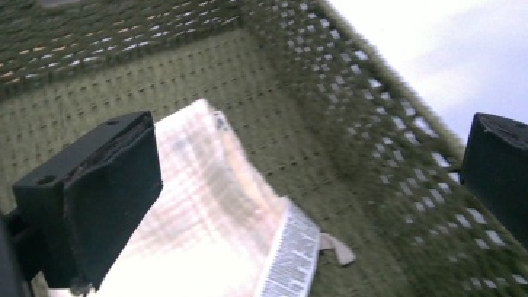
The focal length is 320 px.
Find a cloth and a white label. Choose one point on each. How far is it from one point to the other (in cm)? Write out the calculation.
Cloth: at (189, 262), depth ≈ 19.8 cm
White label: at (284, 286), depth ≈ 17.9 cm
Offset in the image plane ≈ 6.0 cm
Depth offset = 19.8 − 17.9 = 1.9 cm
Total distance = √(offset in the image plane² + depth offset²) = √(6.0² + 1.9²) = 6.3 cm
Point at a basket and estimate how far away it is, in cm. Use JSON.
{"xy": [224, 32], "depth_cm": 33.9}
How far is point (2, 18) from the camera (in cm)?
24.7
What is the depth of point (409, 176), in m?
0.17
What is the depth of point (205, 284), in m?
0.19
